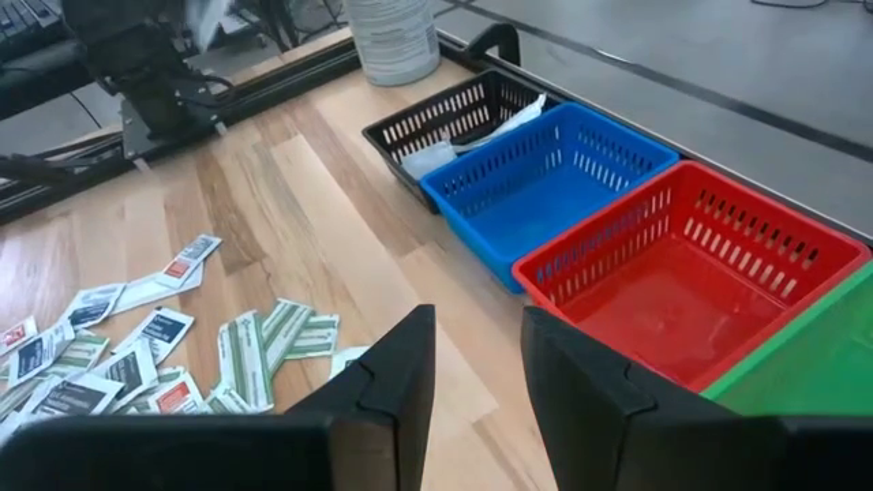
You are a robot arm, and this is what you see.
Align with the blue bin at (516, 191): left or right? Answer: Right!
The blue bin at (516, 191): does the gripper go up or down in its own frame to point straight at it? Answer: It's down.
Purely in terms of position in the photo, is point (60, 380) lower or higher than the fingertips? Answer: Point (60, 380) is lower in the photo.
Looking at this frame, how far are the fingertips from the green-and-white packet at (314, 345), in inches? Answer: 9.5 inches away.
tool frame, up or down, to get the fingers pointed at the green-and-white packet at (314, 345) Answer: You'd move down.
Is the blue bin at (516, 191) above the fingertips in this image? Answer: Yes.
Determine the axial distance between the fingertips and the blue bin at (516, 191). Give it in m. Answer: Still 0.282 meters.
